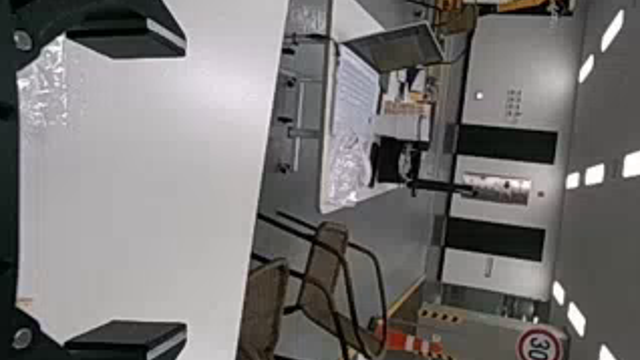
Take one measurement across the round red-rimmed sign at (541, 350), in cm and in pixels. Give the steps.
Physical size ≈ 43.6 cm
Endpoints: (518, 350), (562, 350)
Size in the image = 562 - 518 = 44 px
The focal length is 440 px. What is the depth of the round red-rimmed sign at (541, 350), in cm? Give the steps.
Depth = focal length · physical size / size in the image = 440 · 43.6 / 44 = 436.0 cm
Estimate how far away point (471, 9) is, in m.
4.386
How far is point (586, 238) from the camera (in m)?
7.115
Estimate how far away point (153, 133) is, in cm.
44.7
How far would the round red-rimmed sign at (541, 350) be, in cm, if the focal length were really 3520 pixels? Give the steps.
Depth = focal length · physical size / size in the image = 3520 · 43.6 / 44 = 3488.0 cm
